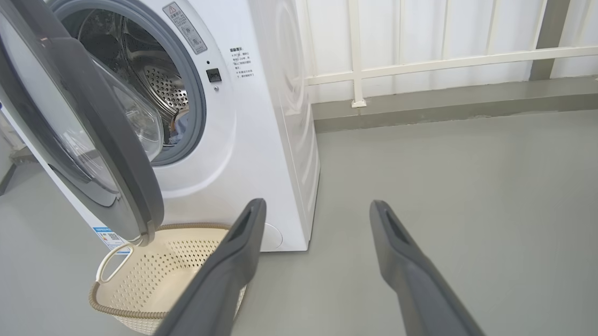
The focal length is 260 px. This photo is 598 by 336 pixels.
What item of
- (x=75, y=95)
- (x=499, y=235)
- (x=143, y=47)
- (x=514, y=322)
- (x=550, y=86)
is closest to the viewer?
(x=75, y=95)

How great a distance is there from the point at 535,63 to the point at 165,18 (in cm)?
143.0

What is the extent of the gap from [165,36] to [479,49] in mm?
1204

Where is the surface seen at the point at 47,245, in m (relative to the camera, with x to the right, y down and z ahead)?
(-0.830, 0.258, 0.869)

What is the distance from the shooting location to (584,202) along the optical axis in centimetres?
59.7

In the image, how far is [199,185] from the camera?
0.565 meters

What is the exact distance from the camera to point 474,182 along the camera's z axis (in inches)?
29.32

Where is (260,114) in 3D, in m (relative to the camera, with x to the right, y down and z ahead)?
(-0.063, -0.091, 0.447)

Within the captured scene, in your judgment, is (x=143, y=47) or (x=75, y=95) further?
(x=143, y=47)

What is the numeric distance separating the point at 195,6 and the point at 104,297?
558 millimetres

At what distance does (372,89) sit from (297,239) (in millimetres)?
924

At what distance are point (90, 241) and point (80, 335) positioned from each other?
361 millimetres

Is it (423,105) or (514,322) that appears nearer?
(514,322)

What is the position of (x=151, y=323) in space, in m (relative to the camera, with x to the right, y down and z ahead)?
(-0.242, 0.256, 0.436)

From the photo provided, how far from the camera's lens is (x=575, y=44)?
3.135 feet

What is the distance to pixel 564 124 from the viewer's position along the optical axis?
0.917 m

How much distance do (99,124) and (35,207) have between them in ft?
4.219

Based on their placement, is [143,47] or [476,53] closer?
[143,47]

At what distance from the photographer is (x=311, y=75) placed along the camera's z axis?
1.149m

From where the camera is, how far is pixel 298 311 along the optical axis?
519 millimetres

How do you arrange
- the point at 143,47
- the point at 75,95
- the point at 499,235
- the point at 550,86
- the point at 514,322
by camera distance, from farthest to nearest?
the point at 550,86 → the point at 143,47 → the point at 499,235 → the point at 514,322 → the point at 75,95

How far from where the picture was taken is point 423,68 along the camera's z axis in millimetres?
1092

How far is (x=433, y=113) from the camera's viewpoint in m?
1.099
